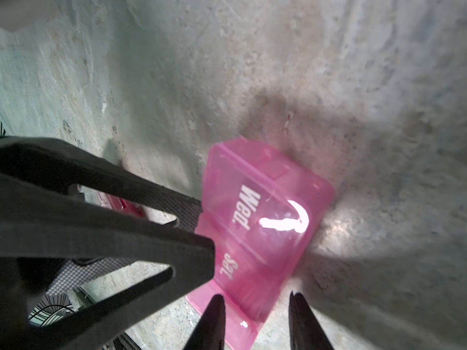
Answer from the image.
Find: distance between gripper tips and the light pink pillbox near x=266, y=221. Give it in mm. About 43 mm.
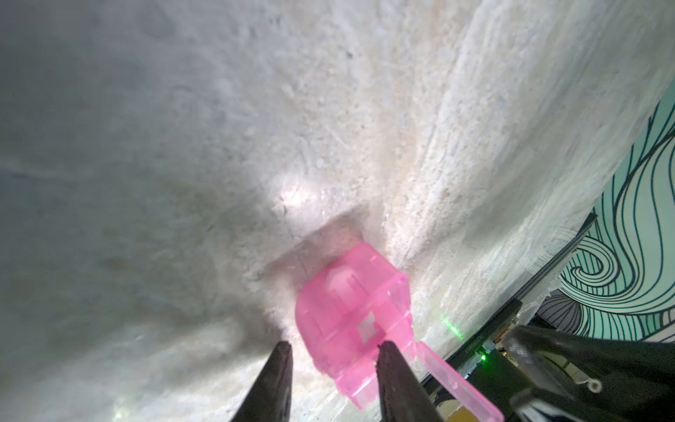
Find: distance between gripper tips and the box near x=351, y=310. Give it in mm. About 22 mm.
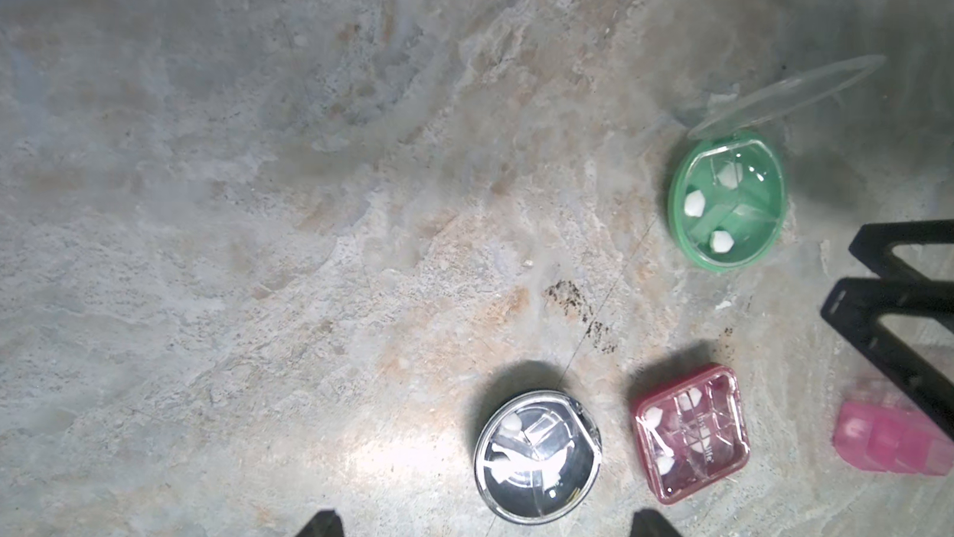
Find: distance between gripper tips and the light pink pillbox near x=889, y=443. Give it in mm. About 330 mm.
